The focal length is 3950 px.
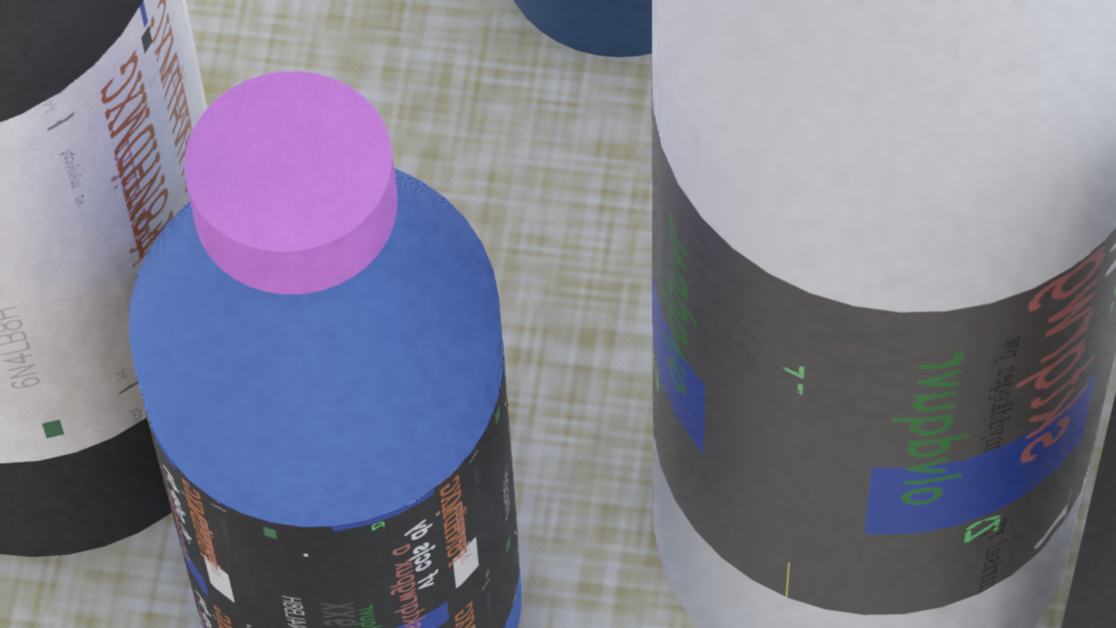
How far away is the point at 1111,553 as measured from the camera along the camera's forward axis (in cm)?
60.8

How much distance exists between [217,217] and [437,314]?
4.5 centimetres

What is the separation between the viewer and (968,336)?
0.57m

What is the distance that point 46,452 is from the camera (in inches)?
26.72

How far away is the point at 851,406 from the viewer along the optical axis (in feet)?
1.95

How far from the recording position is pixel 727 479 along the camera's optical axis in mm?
641

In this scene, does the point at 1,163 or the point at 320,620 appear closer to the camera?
the point at 1,163

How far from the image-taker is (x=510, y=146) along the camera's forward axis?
75.4 cm

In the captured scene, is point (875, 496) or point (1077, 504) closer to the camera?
point (875, 496)

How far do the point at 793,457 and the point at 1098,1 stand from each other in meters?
0.12

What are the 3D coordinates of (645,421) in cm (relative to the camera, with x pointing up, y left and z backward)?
(-2.0, -1.6, -72.6)

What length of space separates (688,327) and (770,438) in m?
0.02

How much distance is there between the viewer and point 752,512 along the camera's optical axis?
644 mm

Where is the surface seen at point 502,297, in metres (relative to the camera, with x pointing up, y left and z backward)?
(0.003, 0.010, -0.739)

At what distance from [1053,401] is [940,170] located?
8.8 cm

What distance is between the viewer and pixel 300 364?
1.923ft

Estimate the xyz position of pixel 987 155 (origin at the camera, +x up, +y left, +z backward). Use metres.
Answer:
(0.021, -0.058, -0.532)

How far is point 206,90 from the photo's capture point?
2.496 feet

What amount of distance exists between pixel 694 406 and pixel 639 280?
111 millimetres

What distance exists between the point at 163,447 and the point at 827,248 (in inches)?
4.81
